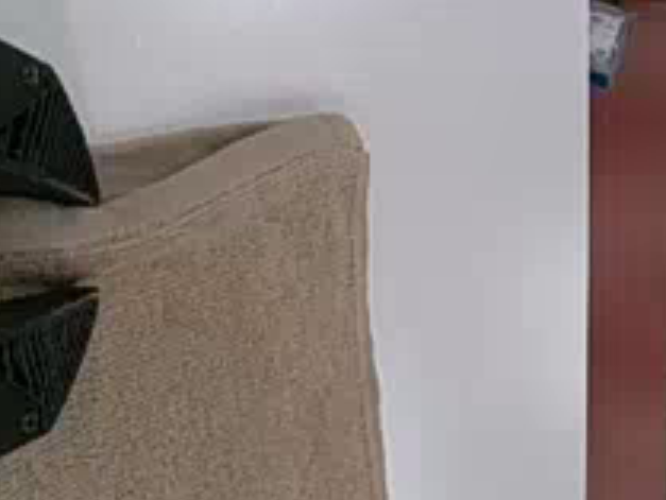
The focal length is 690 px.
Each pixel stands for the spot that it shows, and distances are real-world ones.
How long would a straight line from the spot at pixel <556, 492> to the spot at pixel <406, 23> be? around 31.5 centimetres
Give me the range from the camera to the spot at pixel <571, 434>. around 45.4 centimetres
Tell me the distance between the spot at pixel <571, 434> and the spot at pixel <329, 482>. around 23.3 centimetres
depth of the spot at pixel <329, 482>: around 28.5 centimetres
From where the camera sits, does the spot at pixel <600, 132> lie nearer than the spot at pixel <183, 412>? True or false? false
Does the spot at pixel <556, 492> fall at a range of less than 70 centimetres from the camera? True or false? true
